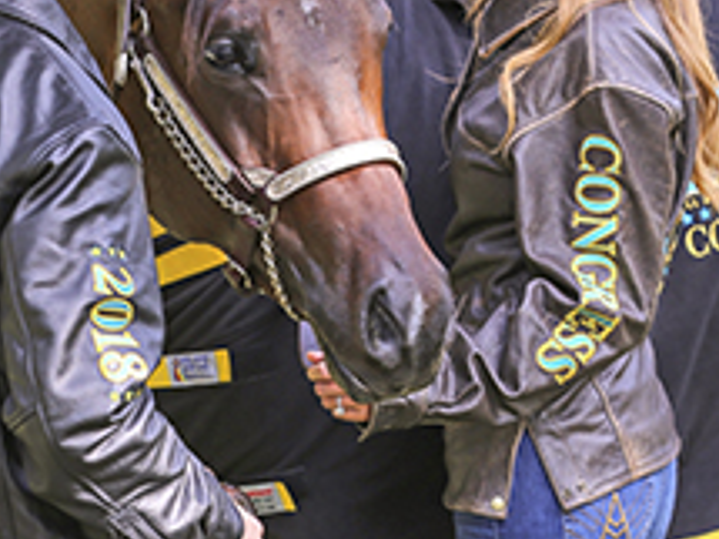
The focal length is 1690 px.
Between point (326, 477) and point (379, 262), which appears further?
point (326, 477)

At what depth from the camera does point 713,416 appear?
2898mm

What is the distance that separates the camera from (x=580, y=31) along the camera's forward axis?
2108 mm

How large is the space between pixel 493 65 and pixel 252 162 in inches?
15.2

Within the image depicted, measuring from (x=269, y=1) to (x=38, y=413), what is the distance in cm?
63

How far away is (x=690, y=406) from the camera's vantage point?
9.39 feet

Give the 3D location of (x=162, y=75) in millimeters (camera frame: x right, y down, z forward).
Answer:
(-249, -245, 2126)

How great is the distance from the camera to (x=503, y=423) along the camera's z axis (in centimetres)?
214

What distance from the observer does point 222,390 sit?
247cm

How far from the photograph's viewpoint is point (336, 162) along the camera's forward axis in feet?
6.52

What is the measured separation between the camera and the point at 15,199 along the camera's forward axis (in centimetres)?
169

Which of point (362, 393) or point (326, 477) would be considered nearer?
point (362, 393)

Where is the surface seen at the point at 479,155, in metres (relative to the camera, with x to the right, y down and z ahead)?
(0.16, -0.15, 2.20)

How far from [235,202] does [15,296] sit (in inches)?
18.7

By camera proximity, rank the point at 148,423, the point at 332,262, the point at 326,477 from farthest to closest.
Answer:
the point at 326,477
the point at 332,262
the point at 148,423

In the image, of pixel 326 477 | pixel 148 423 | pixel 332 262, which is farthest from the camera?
pixel 326 477

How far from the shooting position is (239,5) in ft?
6.65

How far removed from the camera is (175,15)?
6.93 ft

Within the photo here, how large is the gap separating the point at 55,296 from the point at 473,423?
73 centimetres

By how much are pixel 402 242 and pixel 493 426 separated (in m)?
0.35

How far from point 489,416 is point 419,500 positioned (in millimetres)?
538

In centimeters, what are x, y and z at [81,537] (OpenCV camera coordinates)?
(-29, 28, 177)

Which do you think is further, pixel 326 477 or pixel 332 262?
pixel 326 477
